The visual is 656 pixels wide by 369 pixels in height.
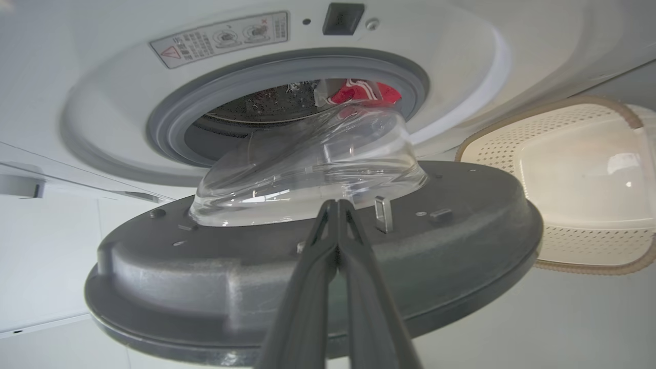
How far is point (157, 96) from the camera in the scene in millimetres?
182

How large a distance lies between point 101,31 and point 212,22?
48mm

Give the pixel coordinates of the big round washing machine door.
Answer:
(205, 287)

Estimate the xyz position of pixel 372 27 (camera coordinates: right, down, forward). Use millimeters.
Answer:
(24, -101, 144)

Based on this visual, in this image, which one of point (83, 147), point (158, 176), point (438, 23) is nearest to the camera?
point (438, 23)

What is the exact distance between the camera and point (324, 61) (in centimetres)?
17.3

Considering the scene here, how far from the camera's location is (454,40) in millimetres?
158

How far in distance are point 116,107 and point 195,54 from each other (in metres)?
0.085

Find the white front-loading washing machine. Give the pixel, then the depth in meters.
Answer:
[103, 103], 0.169 meters

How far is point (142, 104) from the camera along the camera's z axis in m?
0.187

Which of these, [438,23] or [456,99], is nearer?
[438,23]

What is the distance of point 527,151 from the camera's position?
1.336 feet

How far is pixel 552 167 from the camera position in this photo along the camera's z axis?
0.440 m

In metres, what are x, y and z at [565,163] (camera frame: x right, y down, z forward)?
(0.400, -0.069, 0.422)

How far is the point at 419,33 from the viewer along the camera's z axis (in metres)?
0.149

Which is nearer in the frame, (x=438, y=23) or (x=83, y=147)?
(x=438, y=23)

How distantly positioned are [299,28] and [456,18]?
0.283 feet

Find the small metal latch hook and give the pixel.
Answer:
[382, 214]

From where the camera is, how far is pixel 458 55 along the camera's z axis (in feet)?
0.577

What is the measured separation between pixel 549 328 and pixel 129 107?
729 mm
